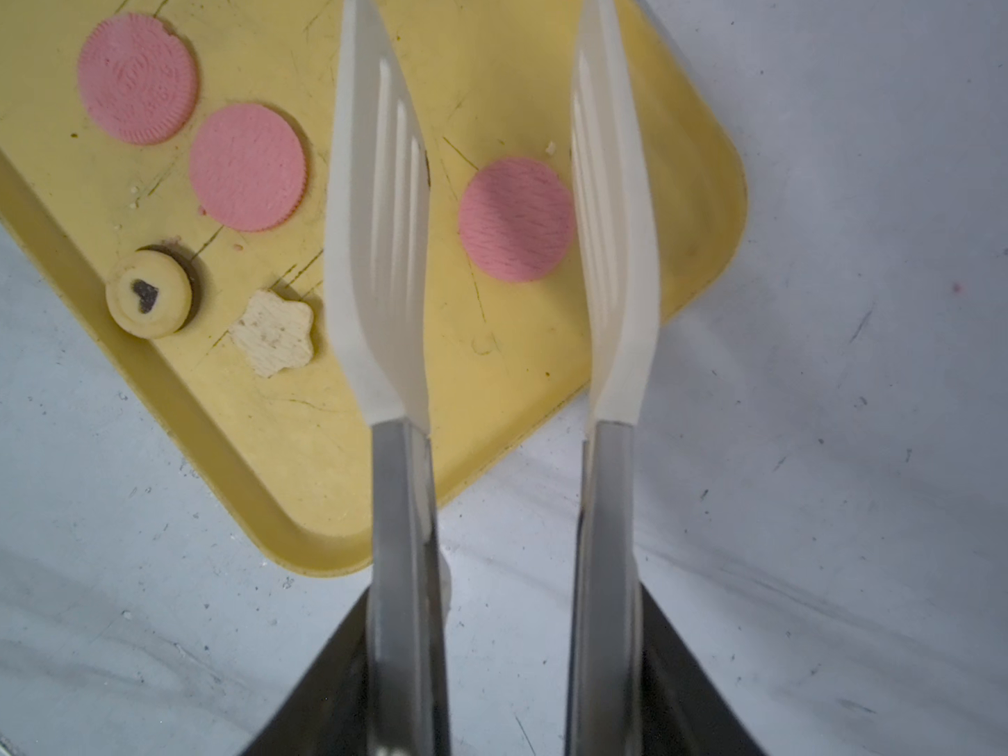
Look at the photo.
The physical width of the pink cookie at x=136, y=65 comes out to 4.5cm.
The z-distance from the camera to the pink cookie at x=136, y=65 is 17.0cm.
